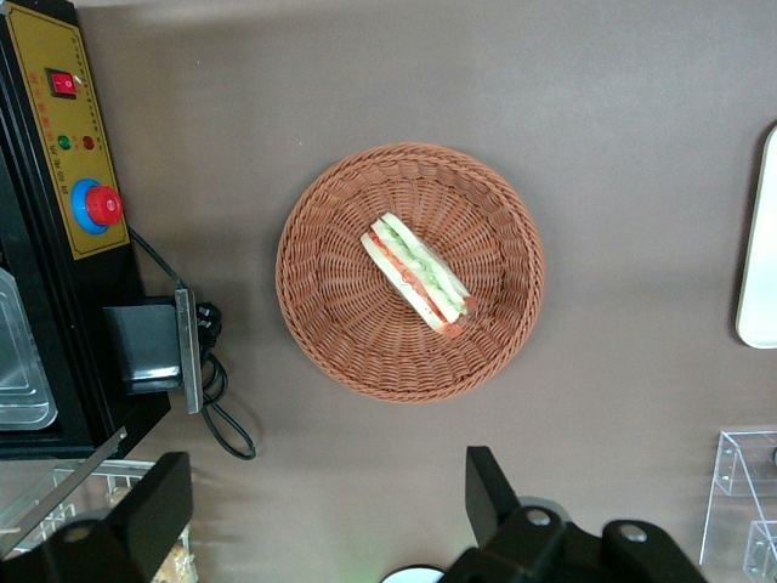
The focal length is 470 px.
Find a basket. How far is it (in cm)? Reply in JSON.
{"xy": [349, 321], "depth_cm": 57.9}
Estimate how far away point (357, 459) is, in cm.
65.8
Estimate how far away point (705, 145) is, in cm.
50.8
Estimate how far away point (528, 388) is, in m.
0.608
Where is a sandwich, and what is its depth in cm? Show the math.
Pixel: (419, 273)
Edges: (401, 292), (440, 258)
Apparent size = √((440 - 401)² + (292 - 258)²) = 52 px
Real size ≈ 5.3 cm
Distance from the camera = focal length × real size / apparent size = 470 × 5.3 / 52 = 47.9 cm
